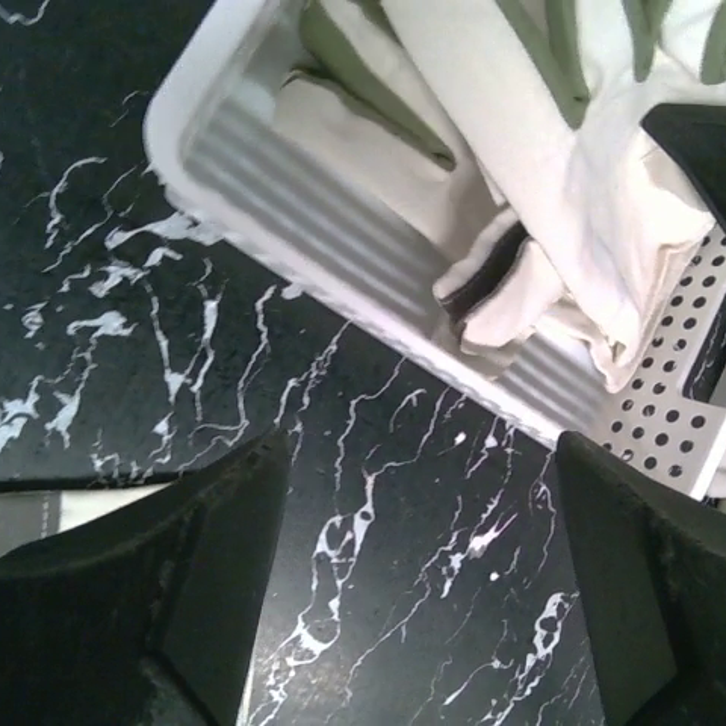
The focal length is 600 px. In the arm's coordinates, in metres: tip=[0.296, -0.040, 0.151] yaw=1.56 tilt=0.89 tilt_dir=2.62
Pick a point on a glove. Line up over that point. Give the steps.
Glove: pixel (549, 112)
Where the gripper would land: (263, 376)
Error right in the image ≈ 0.072 m
Error up in the image ≈ 0.100 m
Image right, in the arm's axes = (cos(yaw), sin(yaw)) = (cos(1.56), sin(1.56)) = (0.011, 1.000)
Image up, in the arm's axes = (-sin(yaw), cos(yaw)) = (-1.000, 0.011)
Move = error right × image right + error up × image up = 0.072 × (0.011, 1.000) + 0.100 × (-1.000, 0.011) = (-0.099, 0.073) m
Target = tip + move = (0.296, -0.040) + (-0.099, 0.073) = (0.197, 0.033) m
Length of the move = √((-0.099)² + 0.073²) = 0.123 m
Lined up before the move (within 0.02 m)? 0.123 ≥ 0.02, so no
